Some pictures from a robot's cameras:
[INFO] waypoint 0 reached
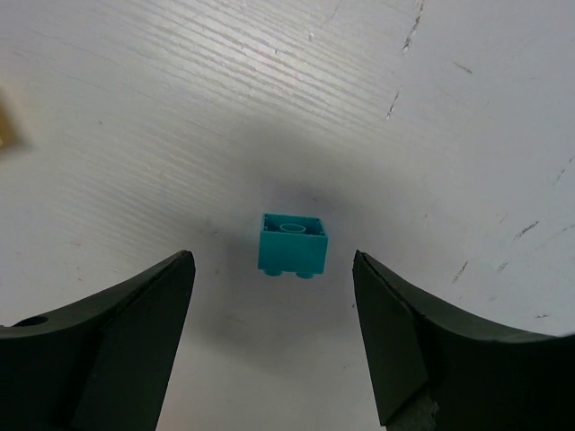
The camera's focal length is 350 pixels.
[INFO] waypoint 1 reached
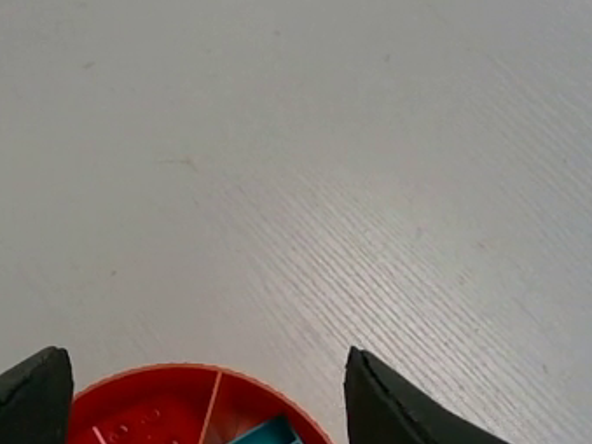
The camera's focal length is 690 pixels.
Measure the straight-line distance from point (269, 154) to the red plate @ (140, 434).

18.8 centimeters

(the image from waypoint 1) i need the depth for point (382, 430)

11.5 centimeters

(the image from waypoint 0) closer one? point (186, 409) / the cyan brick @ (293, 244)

the cyan brick @ (293, 244)

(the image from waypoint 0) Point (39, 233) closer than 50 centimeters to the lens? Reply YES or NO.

YES

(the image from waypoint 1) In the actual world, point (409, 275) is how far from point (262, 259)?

8.0 centimeters

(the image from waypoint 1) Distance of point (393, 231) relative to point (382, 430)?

27.2 centimeters

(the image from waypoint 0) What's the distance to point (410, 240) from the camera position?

19.6 centimeters

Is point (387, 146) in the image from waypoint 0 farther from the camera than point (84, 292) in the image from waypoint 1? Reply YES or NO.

NO

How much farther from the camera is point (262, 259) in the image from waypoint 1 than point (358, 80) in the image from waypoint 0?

21.0 centimeters

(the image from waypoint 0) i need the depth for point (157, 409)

11.0 centimeters

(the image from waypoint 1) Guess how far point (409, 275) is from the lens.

37.2 centimeters

